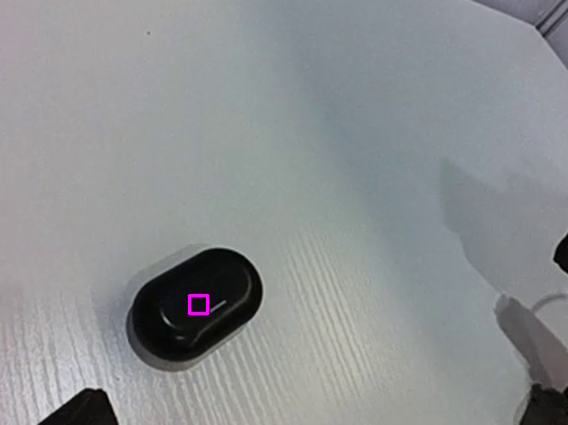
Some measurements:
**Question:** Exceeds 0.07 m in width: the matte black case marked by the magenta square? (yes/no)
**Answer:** No.

